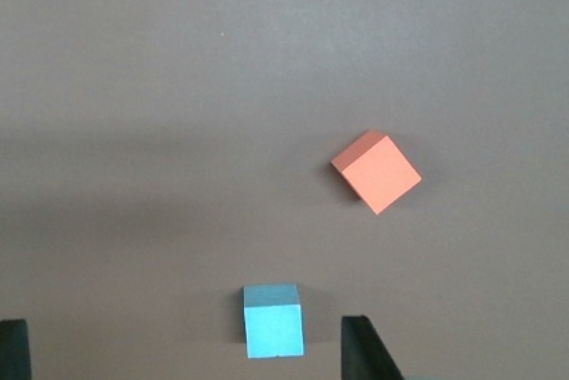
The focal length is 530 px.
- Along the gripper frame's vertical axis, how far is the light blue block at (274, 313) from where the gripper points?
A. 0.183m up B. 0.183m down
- B. 0.183m down
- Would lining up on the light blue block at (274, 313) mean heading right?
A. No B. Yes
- B. Yes
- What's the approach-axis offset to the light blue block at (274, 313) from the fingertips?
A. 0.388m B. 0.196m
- A. 0.388m
